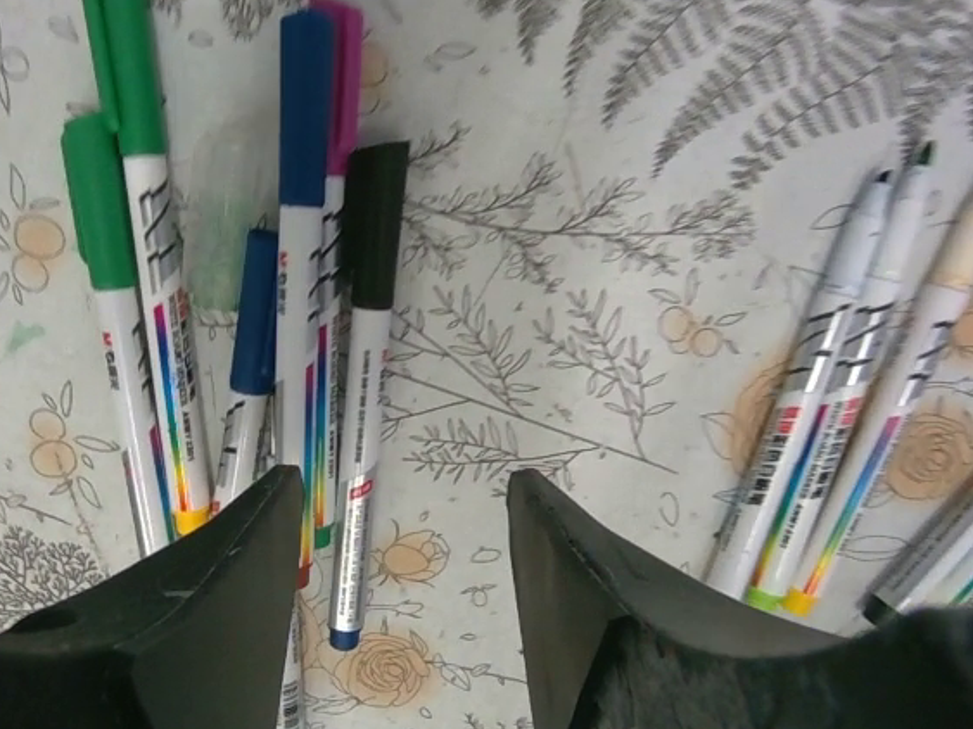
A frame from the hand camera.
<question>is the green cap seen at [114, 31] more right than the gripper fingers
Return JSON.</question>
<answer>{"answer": false}</answer>
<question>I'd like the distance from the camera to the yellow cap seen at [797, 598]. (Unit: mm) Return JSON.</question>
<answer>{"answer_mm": 215}</answer>
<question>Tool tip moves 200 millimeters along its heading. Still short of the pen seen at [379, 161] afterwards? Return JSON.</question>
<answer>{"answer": false}</answer>
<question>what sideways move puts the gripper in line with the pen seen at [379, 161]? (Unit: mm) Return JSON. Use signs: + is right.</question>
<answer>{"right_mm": -7}</answer>
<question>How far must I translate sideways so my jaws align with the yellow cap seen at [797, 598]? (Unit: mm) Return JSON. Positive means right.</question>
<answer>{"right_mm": 113}</answer>
